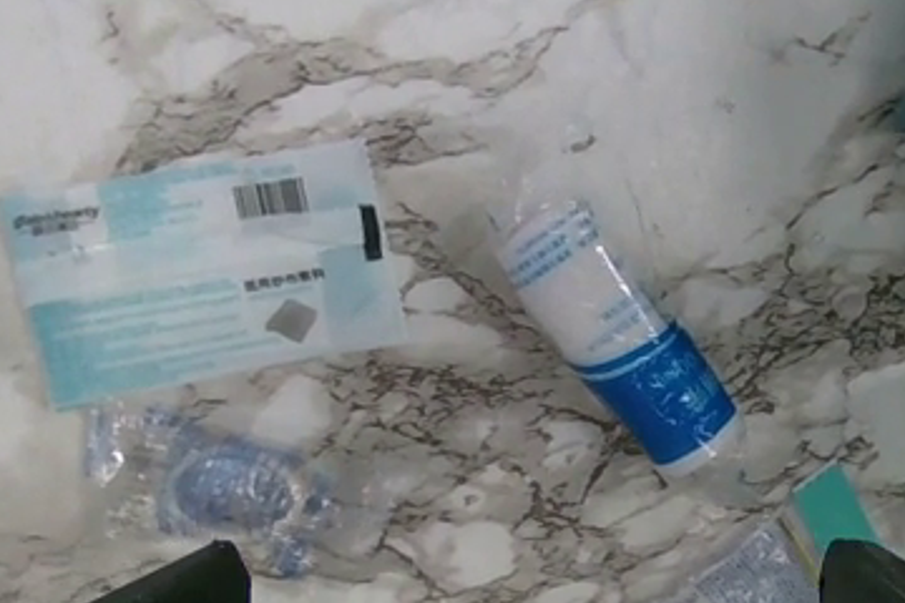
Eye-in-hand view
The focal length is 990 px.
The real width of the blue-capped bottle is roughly 0.03 metres.
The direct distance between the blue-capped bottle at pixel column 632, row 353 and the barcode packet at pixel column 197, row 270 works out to 0.12 metres.
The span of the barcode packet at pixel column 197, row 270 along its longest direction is 0.10 metres.
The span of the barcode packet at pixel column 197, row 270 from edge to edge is 0.06 metres.
